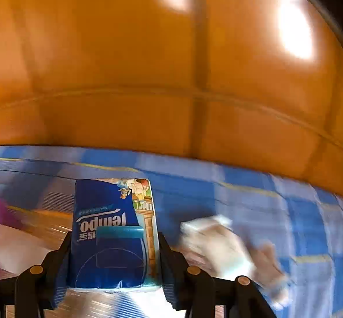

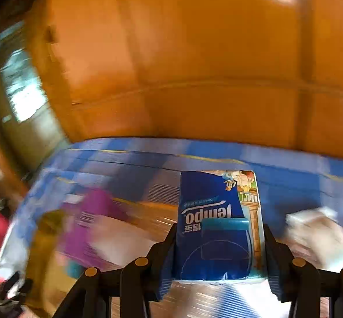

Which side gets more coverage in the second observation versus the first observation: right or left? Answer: left
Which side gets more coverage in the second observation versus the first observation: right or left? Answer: left
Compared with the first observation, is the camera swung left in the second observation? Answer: yes
